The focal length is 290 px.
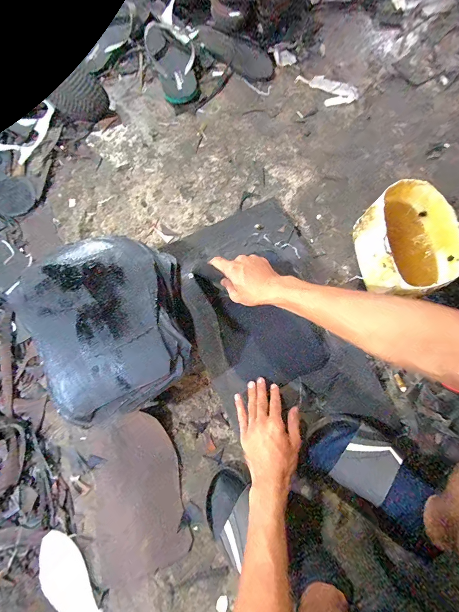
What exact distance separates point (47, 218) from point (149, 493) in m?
0.592

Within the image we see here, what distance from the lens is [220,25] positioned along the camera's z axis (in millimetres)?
698

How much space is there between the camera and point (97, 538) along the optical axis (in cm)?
50.2

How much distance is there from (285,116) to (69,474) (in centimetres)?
89.4

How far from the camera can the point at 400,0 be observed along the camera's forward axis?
748 millimetres

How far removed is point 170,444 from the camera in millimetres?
514

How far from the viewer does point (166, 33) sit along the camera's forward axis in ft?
2.270

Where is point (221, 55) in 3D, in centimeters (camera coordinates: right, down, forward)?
(-2.0, -61.6, 70.2)

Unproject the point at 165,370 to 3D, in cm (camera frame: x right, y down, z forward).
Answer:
(-10.0, 10.0, 44.3)

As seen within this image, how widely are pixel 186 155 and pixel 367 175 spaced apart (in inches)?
16.11

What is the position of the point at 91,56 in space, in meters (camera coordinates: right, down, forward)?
(-0.337, -0.606, 0.695)

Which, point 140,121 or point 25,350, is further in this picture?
point 140,121

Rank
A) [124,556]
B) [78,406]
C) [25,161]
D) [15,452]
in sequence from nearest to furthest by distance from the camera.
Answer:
[78,406]
[124,556]
[15,452]
[25,161]

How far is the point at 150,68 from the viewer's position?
0.695 m

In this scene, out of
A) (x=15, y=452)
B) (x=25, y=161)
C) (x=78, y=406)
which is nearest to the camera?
(x=78, y=406)

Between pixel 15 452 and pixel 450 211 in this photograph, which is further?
pixel 15 452

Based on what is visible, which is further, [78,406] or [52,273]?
[52,273]

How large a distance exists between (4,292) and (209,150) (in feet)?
1.805

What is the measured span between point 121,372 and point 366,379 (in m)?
0.445

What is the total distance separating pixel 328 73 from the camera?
2.317ft

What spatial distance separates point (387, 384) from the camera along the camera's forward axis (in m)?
0.543

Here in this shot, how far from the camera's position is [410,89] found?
685 mm

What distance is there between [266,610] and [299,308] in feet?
1.110
